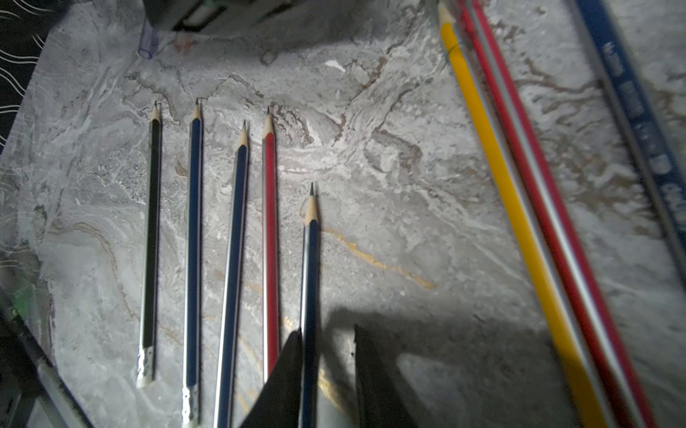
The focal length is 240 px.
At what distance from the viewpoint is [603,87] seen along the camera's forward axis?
8.2 cm

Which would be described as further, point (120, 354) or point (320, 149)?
point (120, 354)

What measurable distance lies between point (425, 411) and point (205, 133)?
0.185m

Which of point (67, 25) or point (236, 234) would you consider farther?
point (67, 25)

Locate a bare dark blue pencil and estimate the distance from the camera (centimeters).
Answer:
[311, 259], 11.1 centimeters

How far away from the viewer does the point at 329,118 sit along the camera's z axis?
12.5 cm

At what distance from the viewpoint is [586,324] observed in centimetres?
6.9

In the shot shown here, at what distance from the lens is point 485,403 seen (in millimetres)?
79

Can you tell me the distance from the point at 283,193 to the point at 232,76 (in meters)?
0.095

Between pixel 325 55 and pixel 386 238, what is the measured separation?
10.1cm

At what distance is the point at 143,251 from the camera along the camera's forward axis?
0.157 meters

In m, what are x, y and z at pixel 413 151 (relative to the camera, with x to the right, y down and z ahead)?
(0.035, -0.024, 0.104)

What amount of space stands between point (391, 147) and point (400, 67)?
37mm

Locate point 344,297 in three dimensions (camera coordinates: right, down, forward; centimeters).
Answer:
(0.5, 3.6, 10.5)

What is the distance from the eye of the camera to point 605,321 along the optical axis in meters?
0.068

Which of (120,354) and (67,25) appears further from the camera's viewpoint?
(67,25)

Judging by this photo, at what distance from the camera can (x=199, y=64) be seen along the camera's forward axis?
0.184 meters

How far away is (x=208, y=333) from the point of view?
0.132 metres
